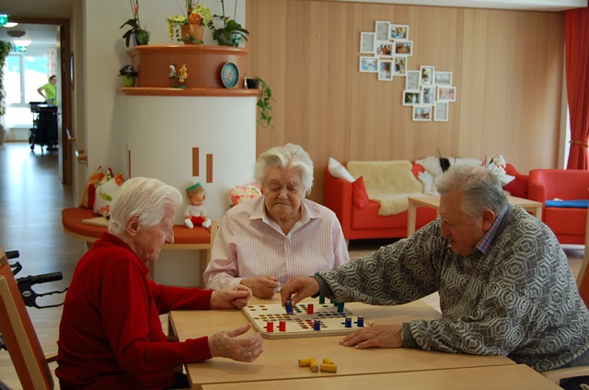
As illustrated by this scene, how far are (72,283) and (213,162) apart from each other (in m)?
3.54

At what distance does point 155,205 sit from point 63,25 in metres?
9.50

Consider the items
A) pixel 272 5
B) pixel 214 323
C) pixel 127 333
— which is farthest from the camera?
pixel 272 5

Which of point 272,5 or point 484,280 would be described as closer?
point 484,280

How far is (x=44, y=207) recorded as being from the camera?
32.0ft

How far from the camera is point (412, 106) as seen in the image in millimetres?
8562

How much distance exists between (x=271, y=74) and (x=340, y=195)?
1.52 m

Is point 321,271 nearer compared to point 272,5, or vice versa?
point 321,271

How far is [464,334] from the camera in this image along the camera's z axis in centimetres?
227

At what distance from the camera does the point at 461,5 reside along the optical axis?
8.48 metres

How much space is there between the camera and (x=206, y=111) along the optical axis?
18.7 feet

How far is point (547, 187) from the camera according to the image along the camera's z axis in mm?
8141

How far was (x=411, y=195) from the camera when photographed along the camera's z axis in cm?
809

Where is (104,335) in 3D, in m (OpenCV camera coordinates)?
(-0.56, 0.41, 2.23)

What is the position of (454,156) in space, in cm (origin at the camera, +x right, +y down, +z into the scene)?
(184, -44, 875)

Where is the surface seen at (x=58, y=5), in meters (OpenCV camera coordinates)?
(-2.95, -2.37, 9.52)

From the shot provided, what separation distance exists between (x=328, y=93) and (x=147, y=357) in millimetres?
6398

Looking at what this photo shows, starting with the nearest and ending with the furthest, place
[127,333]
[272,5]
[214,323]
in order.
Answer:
[127,333] < [214,323] < [272,5]

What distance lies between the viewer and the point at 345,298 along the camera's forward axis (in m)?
2.74

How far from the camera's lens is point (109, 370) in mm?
2236

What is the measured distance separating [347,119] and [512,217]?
603 centimetres

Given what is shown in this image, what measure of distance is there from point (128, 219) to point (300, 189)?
3.31 feet

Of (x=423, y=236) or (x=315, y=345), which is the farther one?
(x=423, y=236)
